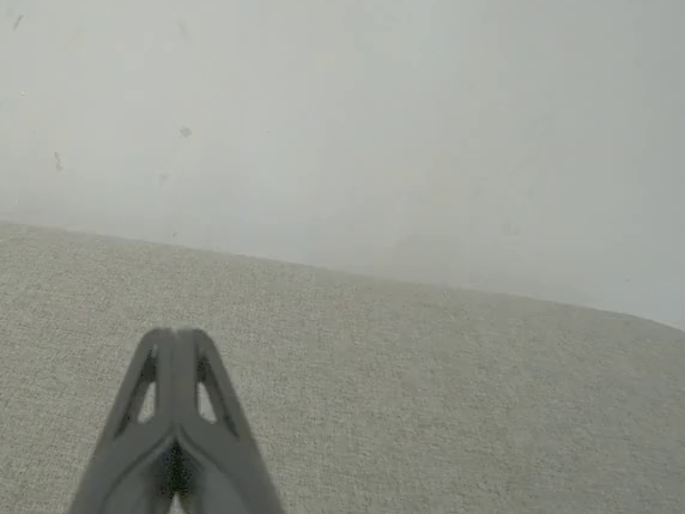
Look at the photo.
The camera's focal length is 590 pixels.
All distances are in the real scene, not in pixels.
As the crow flies, the spot at pixel column 214, row 277 to the spot at pixel column 304, row 505 is 19.3 centimetres.
As the crow flies, the spot at pixel column 362, row 301 to the spot at pixel column 370, row 30 is 22.2 centimetres.
As the crow flies, the spot at pixel column 138, row 280 to the spot at pixel column 80, row 315 is 5.9 centimetres.
The camera is separated from the spot at pixel column 80, row 315 by 32.7 centimetres.
